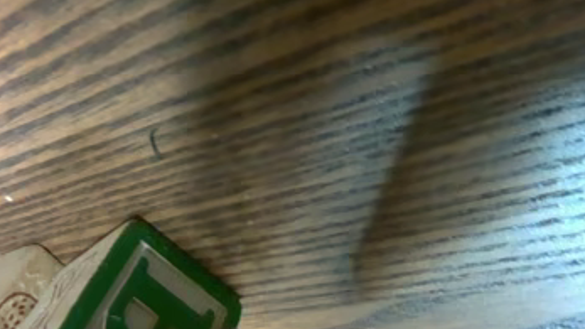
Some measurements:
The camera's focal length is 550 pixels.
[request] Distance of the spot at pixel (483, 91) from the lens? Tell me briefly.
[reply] Seen from the camera, the spot at pixel (483, 91) lies at a depth of 2.7 in.
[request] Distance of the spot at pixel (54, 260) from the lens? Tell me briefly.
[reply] Seen from the camera, the spot at pixel (54, 260) lies at a depth of 4.7 in.
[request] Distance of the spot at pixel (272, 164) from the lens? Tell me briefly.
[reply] Seen from the camera, the spot at pixel (272, 164) lies at a depth of 3.4 in.
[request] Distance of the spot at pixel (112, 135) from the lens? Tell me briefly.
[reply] Seen from the camera, the spot at pixel (112, 135) lies at a depth of 3.6 in.
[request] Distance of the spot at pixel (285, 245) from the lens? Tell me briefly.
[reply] Seen from the camera, the spot at pixel (285, 245) lies at a depth of 3.8 in.
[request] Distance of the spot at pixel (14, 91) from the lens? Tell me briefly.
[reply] Seen from the camera, the spot at pixel (14, 91) lies at a depth of 3.6 in.
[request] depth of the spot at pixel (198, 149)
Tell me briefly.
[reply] In this image, the depth of the spot at pixel (198, 149) is roughly 3.5 in.
